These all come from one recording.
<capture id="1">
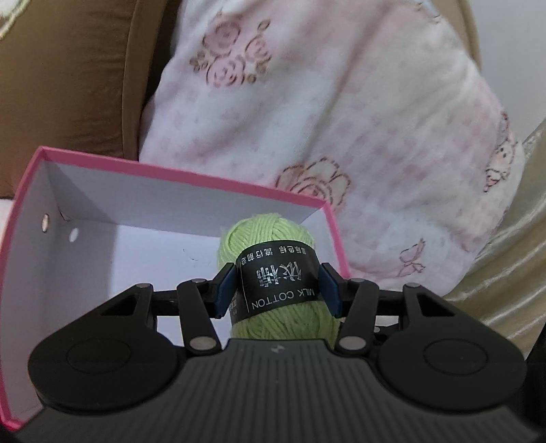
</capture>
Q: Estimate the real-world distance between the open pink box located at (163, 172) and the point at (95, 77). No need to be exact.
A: About 11 cm apart.
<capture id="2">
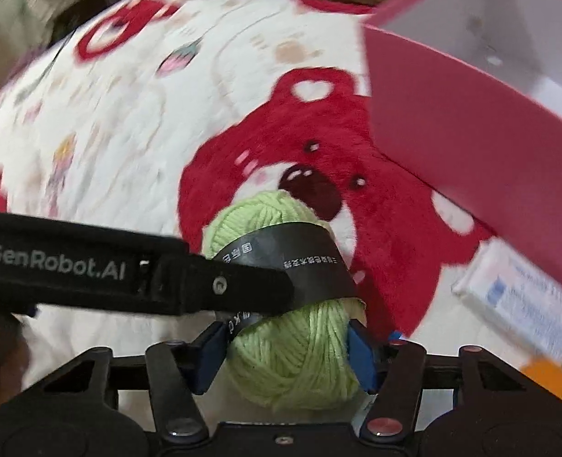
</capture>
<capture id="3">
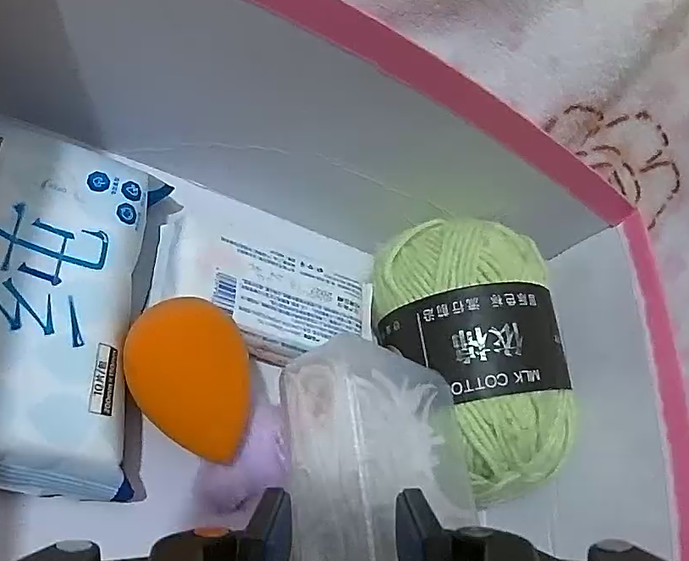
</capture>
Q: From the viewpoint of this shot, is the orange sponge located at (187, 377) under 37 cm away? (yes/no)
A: yes
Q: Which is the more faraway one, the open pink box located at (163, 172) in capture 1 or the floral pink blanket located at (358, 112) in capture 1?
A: The floral pink blanket is the more distant one.
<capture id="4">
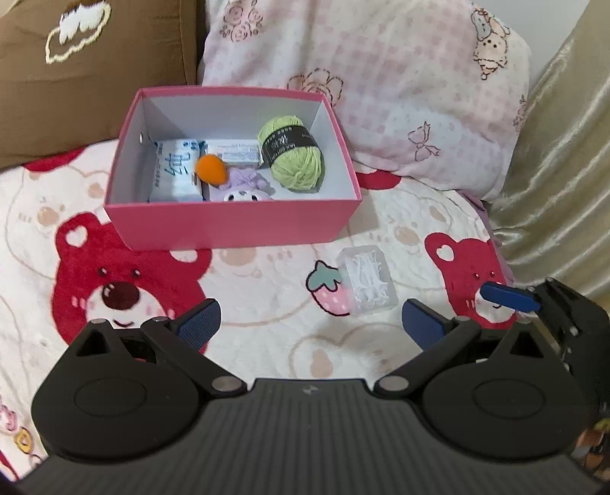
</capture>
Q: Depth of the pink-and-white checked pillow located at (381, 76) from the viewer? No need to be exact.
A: I'd say 40 cm.
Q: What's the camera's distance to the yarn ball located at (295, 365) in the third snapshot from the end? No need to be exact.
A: It's roughly 12 cm from the lens.
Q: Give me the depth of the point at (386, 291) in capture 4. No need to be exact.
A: It's roughly 36 cm from the lens.
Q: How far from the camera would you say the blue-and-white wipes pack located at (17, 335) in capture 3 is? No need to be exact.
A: That's 17 cm.
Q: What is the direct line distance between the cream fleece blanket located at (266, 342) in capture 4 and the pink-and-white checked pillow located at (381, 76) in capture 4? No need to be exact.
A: I get 43 cm.
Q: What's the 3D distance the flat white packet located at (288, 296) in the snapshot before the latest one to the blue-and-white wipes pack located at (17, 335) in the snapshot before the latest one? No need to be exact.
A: Close to 10 cm.
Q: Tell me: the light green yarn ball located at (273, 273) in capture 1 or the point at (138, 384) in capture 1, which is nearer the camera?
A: The closer one is the point at (138, 384) in capture 1.
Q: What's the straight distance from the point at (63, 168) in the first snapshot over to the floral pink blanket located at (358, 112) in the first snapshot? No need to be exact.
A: Around 28 cm, point to point.
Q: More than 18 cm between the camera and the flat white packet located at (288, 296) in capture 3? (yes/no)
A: yes
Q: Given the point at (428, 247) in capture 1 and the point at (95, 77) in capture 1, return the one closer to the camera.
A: It looks like the point at (95, 77) in capture 1 is nearer.
